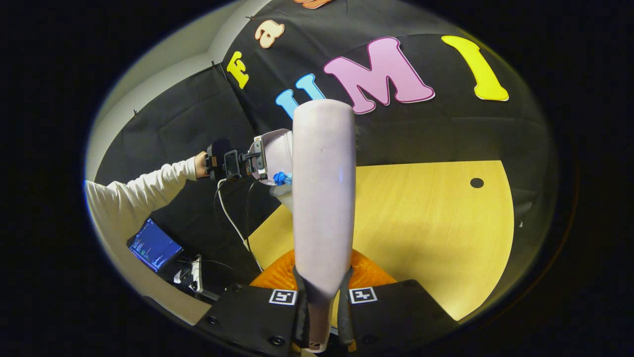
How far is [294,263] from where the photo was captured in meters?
0.10

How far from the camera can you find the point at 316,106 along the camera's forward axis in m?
0.08

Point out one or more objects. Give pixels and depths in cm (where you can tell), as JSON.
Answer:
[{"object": "dustpan", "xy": [275, 153]}, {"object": "yellow wooden table", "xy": [426, 233]}, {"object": "laptop", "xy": [152, 245]}, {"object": "small broom", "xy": [323, 193], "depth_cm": 8.3}]

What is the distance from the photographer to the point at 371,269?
0.290 ft

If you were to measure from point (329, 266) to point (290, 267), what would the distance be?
30mm

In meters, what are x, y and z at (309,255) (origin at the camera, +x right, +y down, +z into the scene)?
(-0.005, 0.049, 0.086)

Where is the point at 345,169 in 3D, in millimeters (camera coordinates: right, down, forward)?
(15, -8, 84)

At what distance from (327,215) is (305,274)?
0.05 m

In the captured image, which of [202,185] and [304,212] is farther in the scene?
[202,185]

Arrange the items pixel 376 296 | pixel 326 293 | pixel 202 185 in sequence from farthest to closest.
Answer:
1. pixel 202 185
2. pixel 326 293
3. pixel 376 296

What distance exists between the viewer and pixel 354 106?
0.65 meters

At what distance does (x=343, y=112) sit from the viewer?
0.08 m

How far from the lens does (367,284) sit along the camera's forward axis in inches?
2.81

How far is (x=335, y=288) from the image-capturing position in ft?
0.28

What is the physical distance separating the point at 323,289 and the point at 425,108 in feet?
2.30

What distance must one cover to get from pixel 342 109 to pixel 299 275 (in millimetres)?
119

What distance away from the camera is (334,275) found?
8.5 cm

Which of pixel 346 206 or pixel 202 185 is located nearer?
pixel 346 206
